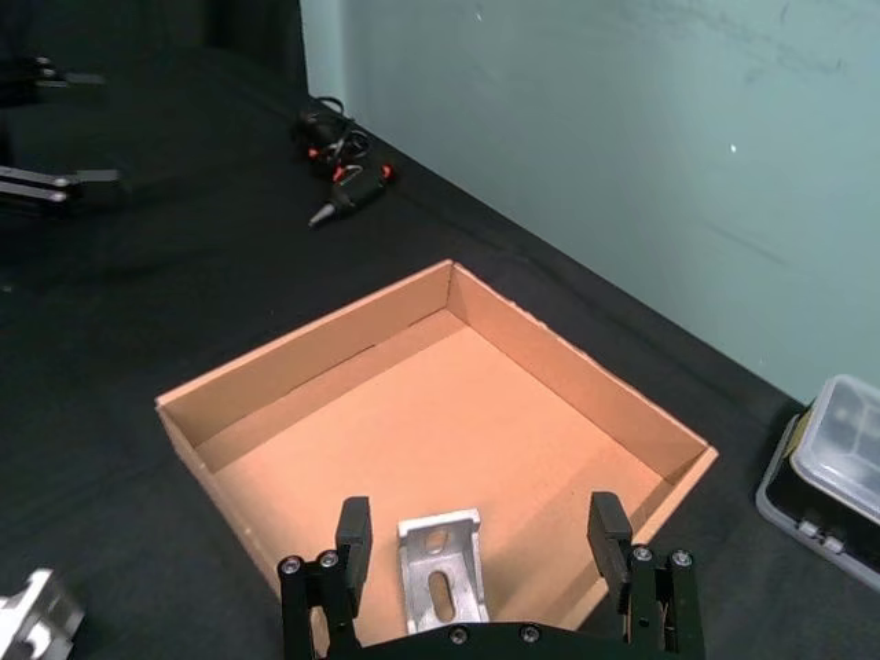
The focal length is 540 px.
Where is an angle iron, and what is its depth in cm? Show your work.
Location: (442, 567)
Edges: (401, 576), (480, 567)
Size in pixels = sqrt((480 - 401)**2 + (576 - 567)**2) = 80 px
Physical size ~ 3.5 cm
Distance from the camera = focal length * physical size / size in pixels = 540 * 3.5 / 80 = 23.6 cm
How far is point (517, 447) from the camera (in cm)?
31.1
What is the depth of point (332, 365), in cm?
33.5
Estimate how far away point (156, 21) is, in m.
0.74
